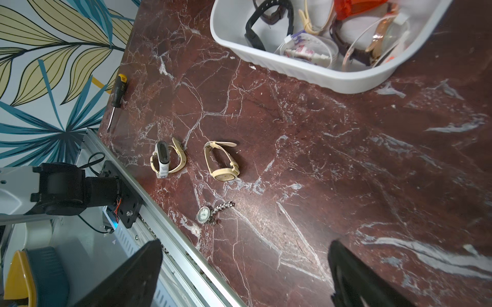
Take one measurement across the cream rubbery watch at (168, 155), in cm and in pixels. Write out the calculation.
Real span ~ 6.8 cm
Edge pixels: (150, 165), (182, 149)
Span in the image = sqrt((182 - 150)**2 + (165 - 149)**2) = 36 px
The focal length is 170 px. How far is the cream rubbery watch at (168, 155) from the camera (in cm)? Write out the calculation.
Depth = focal length * real span / span in the image = 170 * 6.8 / 36 = 32.1 cm
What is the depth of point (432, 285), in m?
0.155
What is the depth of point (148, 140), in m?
0.404
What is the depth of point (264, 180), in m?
0.247
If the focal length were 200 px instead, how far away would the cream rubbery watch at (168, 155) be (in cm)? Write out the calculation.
Depth = focal length * real span / span in the image = 200 * 6.8 / 36 = 37.8 cm
